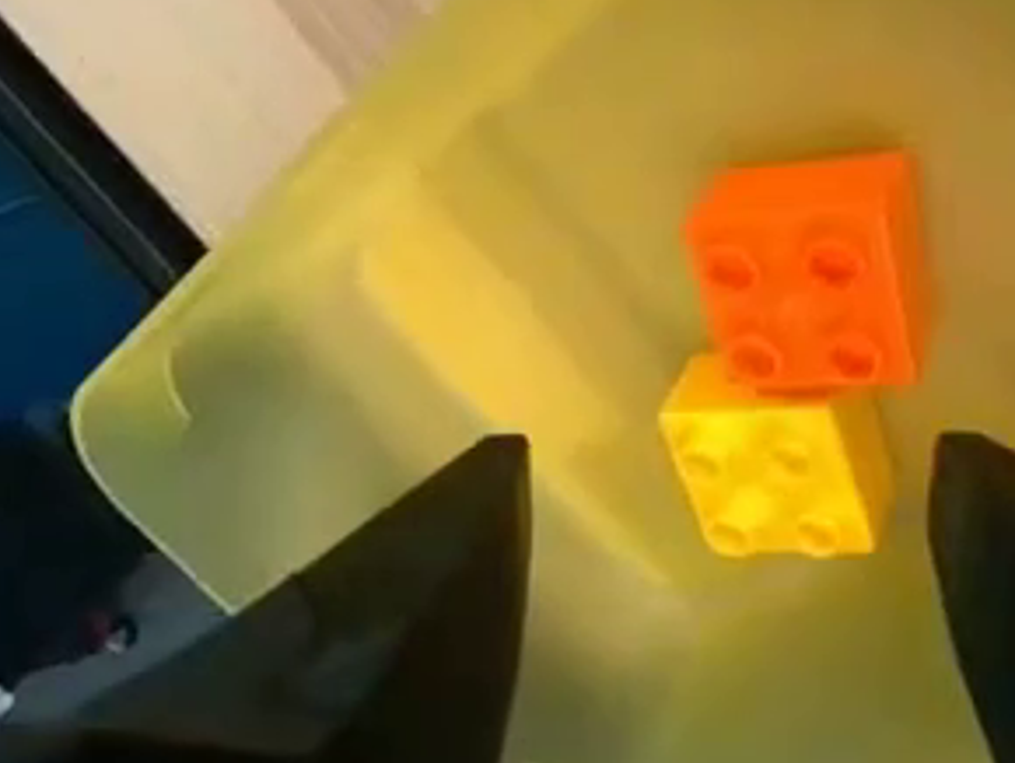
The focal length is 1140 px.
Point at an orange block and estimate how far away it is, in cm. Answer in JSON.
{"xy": [803, 267], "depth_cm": 16.8}
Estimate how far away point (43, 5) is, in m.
0.242
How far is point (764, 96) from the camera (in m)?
0.184
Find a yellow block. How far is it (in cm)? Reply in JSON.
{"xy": [775, 467], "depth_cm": 19.2}
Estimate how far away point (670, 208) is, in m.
0.203
